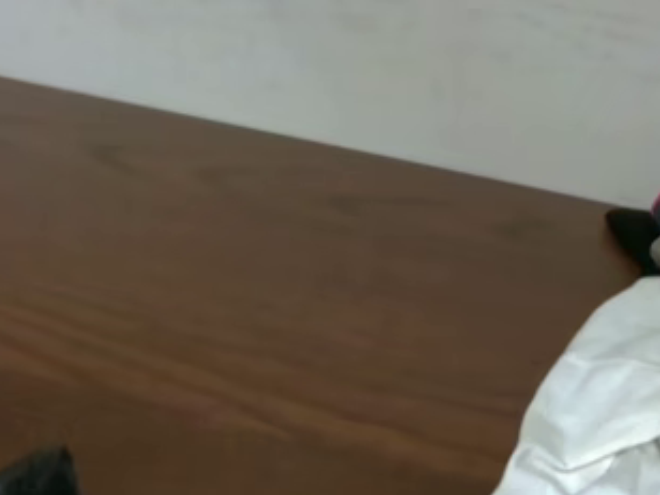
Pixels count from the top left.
What's the z-distance of the point at (493, 273) from the camera? Measure in inches.
Answer:
18.5
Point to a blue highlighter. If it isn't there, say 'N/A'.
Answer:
N/A
At which pixel can you see a pale wall, and how far away, in inches? If it isn't there, say 'N/A'.
Answer:
(448, 1), 21.6in
Determine whether the point at (408, 271) is located at a distance greater than 10in from the camera.
Answer:
yes
